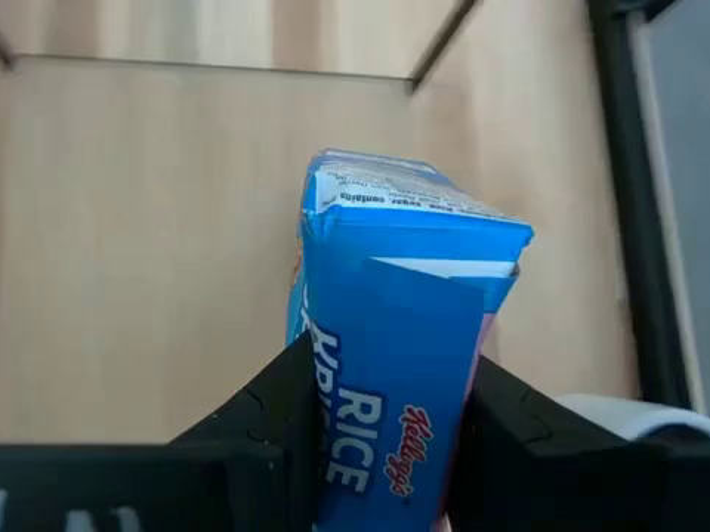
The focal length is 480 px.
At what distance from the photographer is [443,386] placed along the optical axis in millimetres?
77

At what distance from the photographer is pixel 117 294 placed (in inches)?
8.35

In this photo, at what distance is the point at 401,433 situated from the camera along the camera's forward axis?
79 mm

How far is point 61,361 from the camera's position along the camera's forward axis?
202 millimetres

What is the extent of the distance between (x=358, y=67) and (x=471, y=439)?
27.7 cm

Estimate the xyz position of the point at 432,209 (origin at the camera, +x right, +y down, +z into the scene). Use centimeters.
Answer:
(1.2, -0.9, 7.5)

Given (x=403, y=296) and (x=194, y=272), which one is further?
(x=194, y=272)

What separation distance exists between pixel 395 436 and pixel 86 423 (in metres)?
0.178

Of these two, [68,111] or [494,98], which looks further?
[494,98]

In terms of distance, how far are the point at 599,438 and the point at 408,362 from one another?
1.07 inches

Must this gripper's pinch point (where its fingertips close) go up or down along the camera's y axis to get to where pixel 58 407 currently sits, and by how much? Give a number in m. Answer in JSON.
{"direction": "down", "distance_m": 0.042}

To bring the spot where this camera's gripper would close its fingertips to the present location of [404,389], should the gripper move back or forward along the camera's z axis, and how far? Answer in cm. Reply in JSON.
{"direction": "back", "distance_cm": 3.2}

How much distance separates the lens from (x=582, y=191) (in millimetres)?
334

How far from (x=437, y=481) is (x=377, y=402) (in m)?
0.018

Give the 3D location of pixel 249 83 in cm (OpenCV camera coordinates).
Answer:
(-5.4, -9.3, 24.1)

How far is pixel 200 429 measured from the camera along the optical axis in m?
0.061

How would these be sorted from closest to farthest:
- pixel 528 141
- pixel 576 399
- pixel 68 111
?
pixel 68 111 → pixel 576 399 → pixel 528 141

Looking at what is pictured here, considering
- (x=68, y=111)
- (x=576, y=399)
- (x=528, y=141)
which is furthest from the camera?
(x=528, y=141)

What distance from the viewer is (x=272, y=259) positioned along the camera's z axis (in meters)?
0.233

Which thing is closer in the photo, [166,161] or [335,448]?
[335,448]

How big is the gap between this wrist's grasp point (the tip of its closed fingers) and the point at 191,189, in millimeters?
153

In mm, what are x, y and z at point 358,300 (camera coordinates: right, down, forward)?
(0, 5, 74)

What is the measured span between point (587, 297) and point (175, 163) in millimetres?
265

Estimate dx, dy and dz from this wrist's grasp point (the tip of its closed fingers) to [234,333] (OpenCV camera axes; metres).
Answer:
(-0.060, 0.013, 0.114)

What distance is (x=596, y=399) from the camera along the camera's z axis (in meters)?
0.297

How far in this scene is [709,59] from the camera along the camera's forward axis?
37.5 cm

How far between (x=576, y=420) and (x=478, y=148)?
0.903 feet
